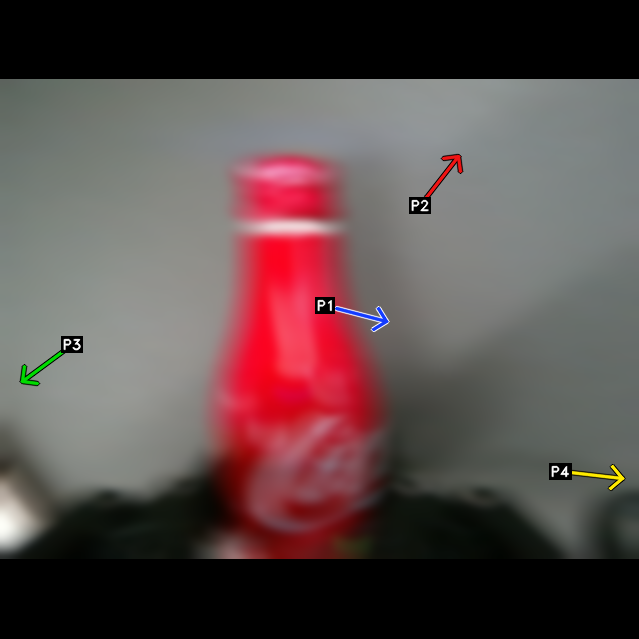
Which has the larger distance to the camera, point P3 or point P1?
point P3
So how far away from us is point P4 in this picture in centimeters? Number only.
14.2
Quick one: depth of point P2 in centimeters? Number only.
13.3
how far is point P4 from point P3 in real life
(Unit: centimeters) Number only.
25.2
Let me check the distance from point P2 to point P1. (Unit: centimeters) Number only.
6.3
